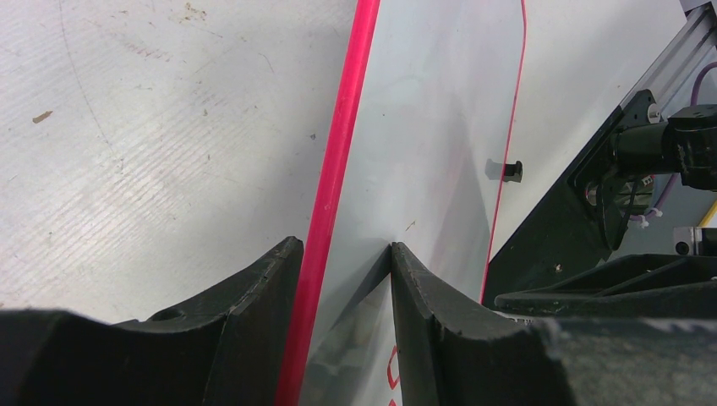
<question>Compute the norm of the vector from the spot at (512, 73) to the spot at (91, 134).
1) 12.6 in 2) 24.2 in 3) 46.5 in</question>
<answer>1</answer>
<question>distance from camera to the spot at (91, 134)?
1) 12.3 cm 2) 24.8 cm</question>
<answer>2</answer>
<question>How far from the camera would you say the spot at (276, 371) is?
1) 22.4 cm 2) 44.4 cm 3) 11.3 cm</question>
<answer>3</answer>
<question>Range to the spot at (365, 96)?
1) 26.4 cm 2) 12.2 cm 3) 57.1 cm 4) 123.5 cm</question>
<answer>2</answer>
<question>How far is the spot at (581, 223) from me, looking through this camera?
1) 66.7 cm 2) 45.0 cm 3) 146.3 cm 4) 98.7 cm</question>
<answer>2</answer>
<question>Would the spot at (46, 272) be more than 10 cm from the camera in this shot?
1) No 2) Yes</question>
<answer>2</answer>
